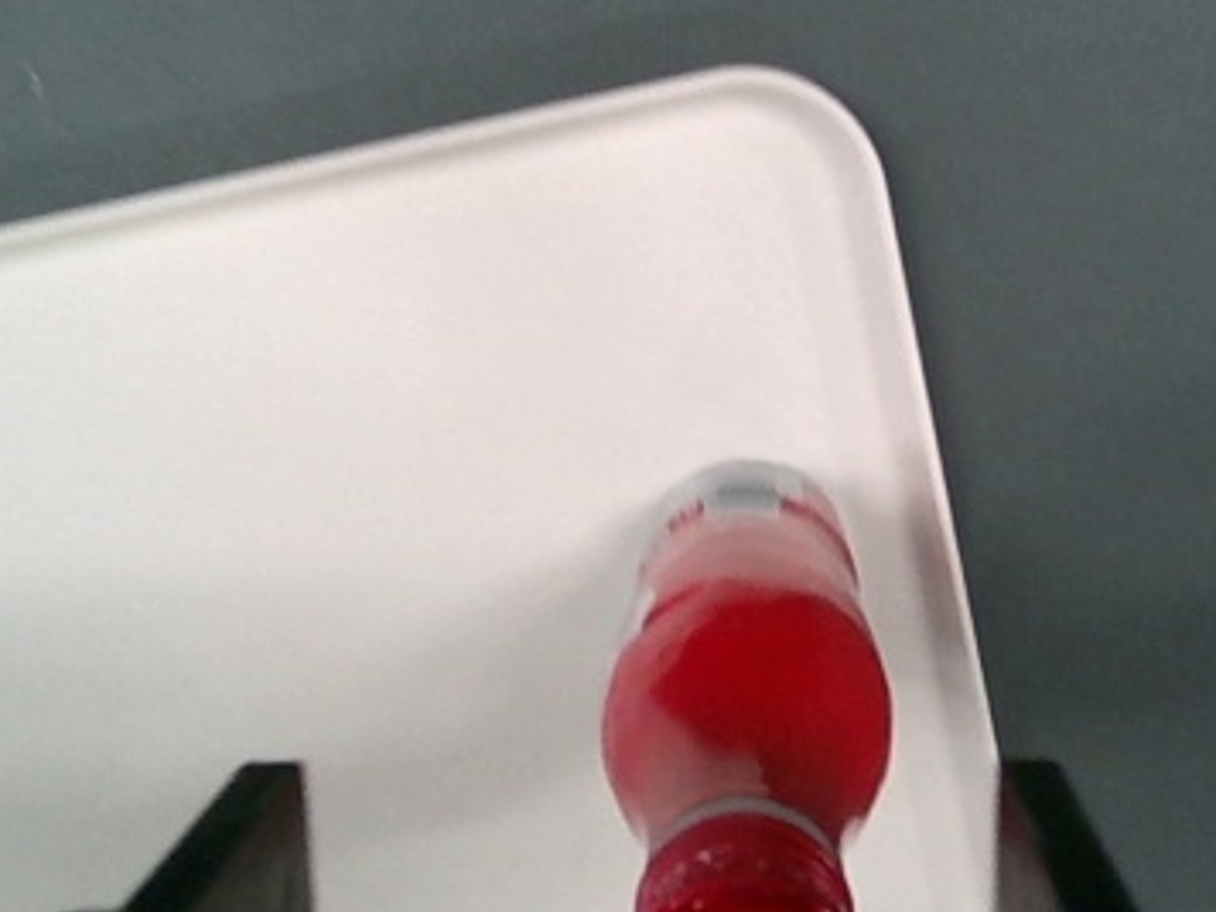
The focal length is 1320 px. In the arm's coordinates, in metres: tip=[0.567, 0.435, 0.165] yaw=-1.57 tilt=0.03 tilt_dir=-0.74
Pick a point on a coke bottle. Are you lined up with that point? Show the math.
Coke bottle: pixel (749, 722)
Going straight down, the gripper lands at: (652, 646)
Error right in the picture ~ 0.015 m
Error up in the picture ~ -0.004 m
Picture right, in the arm's axes = (cos(yaw), sin(yaw)) = (cos(-1.57), sin(-1.57)) = (0.001, -1.000)
Picture up, in the arm's axes = (-sin(yaw), cos(yaw)) = (1.000, 0.001)
Move = error right * picture right + error up * picture up = 0.015 * (0.001, -1.000) + (-0.004) * (1.000, 0.001) = (-0.004, -0.015) m
New position = tip + move = (0.567, 0.435) + (-0.004, -0.015) = (0.563, 0.420) m
Length of the move = sqrt((-0.004)**2 + (-0.015)**2) = 0.016 m
Lined up (within 0.02 m)? 0.016 < 0.02, so yes
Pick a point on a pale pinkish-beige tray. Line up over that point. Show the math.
Pale pinkish-beige tray: pixel (124, 483)
Going straight down, the gripper lands at: (652, 646)
Error right in the picture ~ -0.128 m
Error up in the picture ~ 0.008 m
Picture right, in the arm's axes = (cos(yaw), sin(yaw)) = (cos(-1.57), sin(-1.57)) = (0.001, -1.000)
Picture up, in the arm's axes = (-sin(yaw), cos(yaw)) = (1.000, 0.001)
Move = error right * picture right + error up * picture up = -0.128 * (0.001, -1.000) + 0.008 * (1.000, 0.001) = (0.008, 0.128) m
New position = tip + move = (0.567, 0.435) + (0.008, 0.128) = (0.575, 0.563) m
Length of the move = sqrt(0.008**2 + 0.128**2) = 0.128 m
Lined up before the move (within 0.02 m)? 0.128 >= 0.02, so no
